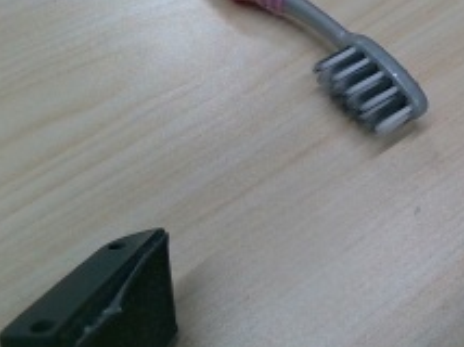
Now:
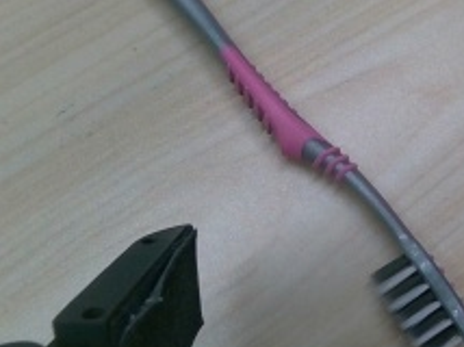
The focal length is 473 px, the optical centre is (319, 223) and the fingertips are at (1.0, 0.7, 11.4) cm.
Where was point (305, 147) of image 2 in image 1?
out of view
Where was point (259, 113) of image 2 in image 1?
out of view
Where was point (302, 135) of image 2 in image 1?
out of view
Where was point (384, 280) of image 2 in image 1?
[324, 62]
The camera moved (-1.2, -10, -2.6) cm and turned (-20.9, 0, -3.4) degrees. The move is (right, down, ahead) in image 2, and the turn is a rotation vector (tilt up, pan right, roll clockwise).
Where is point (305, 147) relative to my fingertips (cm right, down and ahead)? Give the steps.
Match in image 1: out of view, so can't triangulate
Depth by eye ≈ 13.6 cm
Right of the camera = (x − centre x) × depth / focal length = (305 − 319) × 13.6 / 473 = -0.4 cm
Down from the camera = (y − centre y) × depth / focal length = (147 − 223) × 13.6 / 473 = -2.2 cm
Offset = (right, down, depth) − fingertips = (-0.4, -2.2, 13.6) − (1.0, 0.7, 11.4) = (-1.4, -2.9, 2.2) cm
Is that point where the fingertips would close? no
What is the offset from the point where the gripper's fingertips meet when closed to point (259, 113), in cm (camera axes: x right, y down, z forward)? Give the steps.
Match in image 1: out of view, so can't triangulate
Depth by eye ≈ 14.0 cm
Right of the camera = (x − centre x) × depth / focal length = (259 − 319) × 14.0 / 473 = -1.8 cm
Down from the camera = (y − centre y) × depth / focal length = (113 − 223) × 14.0 / 473 = -3.3 cm
Offset = (right, down, depth) − fingertips = (-1.8, -3.3, 14.0) − (1.0, 0.7, 11.4) = (-2.8, -4.0, 2.6) cm
Is that point where the fingertips would close? no
